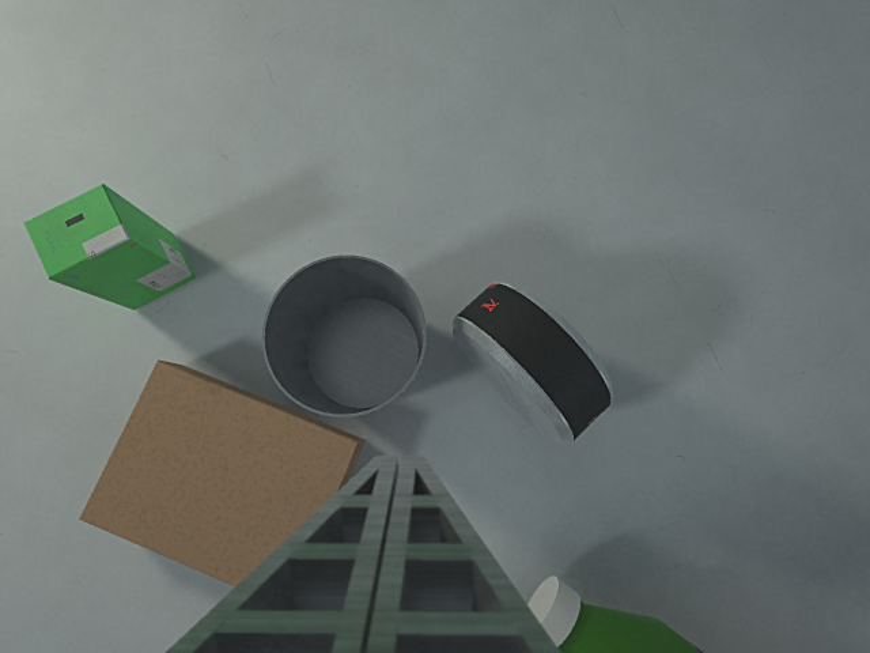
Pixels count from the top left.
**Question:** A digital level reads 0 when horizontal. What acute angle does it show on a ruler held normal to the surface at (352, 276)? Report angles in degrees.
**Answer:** 3 degrees

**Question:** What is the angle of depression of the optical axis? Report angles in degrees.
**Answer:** 80 degrees

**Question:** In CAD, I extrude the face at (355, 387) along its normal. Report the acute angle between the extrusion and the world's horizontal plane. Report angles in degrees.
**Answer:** 90 degrees

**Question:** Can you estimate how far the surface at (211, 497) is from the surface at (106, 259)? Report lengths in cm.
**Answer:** 12.9 centimetres

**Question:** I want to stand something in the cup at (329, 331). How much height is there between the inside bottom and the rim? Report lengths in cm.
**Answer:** 6.7 centimetres

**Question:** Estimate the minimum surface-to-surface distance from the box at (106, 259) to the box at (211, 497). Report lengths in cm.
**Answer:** 4.4 centimetres

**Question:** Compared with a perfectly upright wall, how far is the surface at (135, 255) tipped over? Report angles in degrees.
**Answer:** 0 degrees

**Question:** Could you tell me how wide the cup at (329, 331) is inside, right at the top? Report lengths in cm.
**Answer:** 7.2 centimetres

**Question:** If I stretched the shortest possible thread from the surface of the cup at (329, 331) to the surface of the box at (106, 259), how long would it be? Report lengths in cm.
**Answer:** 7.6 centimetres

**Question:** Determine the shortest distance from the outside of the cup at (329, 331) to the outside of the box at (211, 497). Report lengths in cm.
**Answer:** 1.1 centimetres

